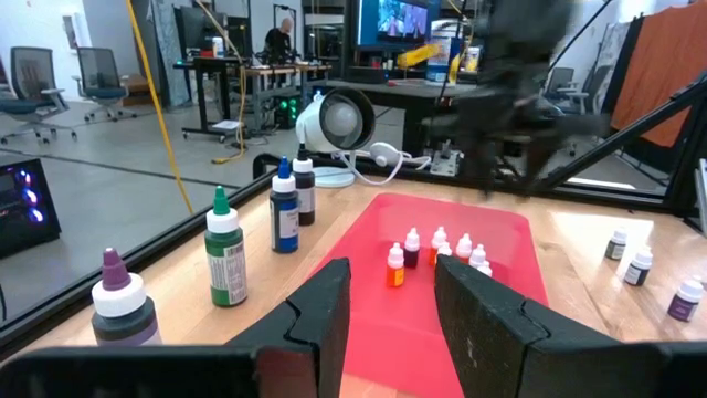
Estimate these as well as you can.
[INFO] the green-capped bottle at (224, 232)_width: 3 cm.
[INFO] the red tray/the green-capped bottle at (224, 232) farther from lens: The green-capped bottle.
